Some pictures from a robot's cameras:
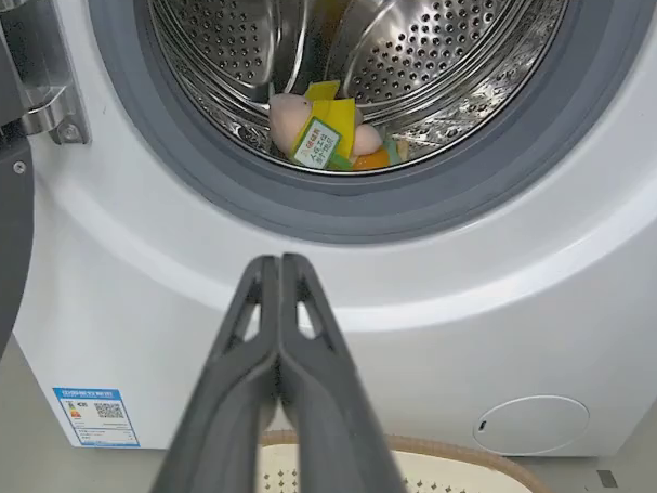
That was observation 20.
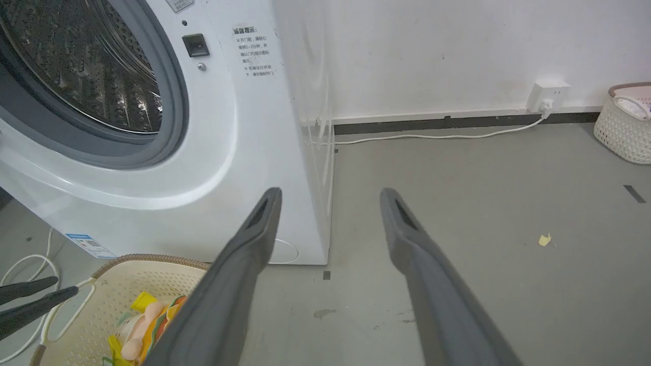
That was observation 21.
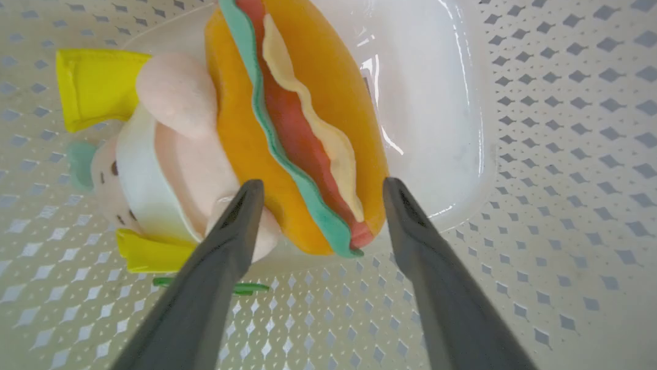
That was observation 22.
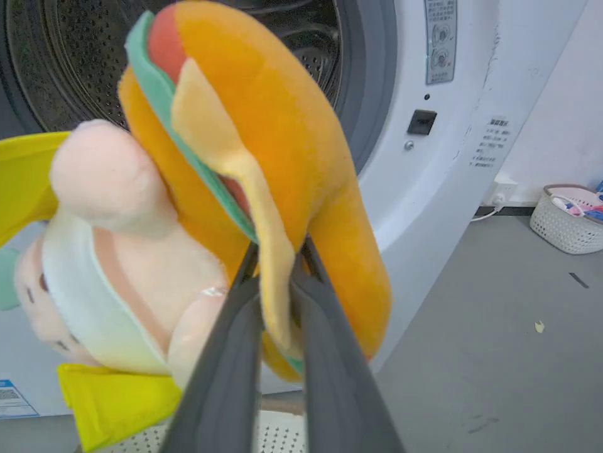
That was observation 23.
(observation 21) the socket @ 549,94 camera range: 73.6 centimetres
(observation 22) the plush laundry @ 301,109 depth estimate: 12.0 centimetres
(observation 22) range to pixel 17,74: 13.1 centimetres
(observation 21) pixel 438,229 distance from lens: 61.3 centimetres
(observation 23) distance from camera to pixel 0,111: 21.5 centimetres
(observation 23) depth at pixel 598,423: 58.3 centimetres
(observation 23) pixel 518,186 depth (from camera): 110.9 centimetres
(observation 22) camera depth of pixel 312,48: 12.8 centimetres
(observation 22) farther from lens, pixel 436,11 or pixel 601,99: pixel 436,11
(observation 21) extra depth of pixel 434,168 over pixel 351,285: 22.0 centimetres
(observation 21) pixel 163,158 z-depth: 38.6 centimetres
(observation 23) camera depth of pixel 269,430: 39.9 centimetres
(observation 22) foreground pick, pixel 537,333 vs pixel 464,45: pixel 537,333
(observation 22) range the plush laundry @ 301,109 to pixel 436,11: 12.9 centimetres
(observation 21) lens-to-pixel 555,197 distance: 62.9 centimetres
